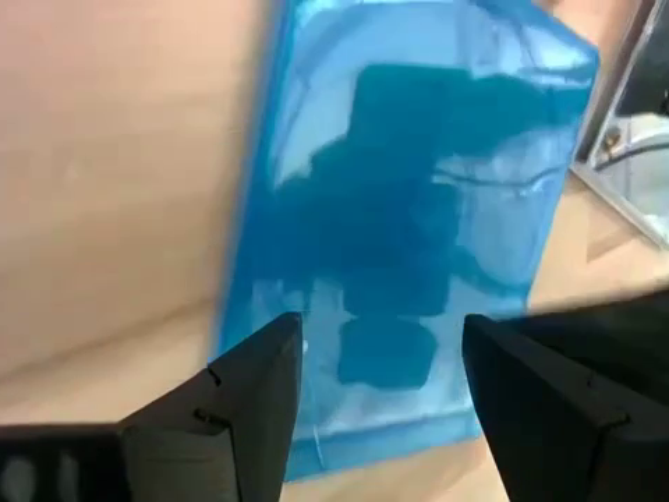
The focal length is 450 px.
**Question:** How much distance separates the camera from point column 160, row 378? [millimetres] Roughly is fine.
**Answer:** 128mm

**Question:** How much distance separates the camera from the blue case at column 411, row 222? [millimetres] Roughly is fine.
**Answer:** 159mm

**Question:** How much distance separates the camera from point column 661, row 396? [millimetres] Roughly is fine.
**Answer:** 127mm

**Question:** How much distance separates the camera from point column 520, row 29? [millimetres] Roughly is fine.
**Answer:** 162mm

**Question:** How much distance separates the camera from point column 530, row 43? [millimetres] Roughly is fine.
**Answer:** 166mm

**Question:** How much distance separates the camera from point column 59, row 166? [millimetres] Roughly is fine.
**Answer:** 102mm

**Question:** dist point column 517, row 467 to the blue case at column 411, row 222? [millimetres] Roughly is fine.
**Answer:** 94mm

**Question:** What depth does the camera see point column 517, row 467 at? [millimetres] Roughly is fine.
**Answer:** 79mm

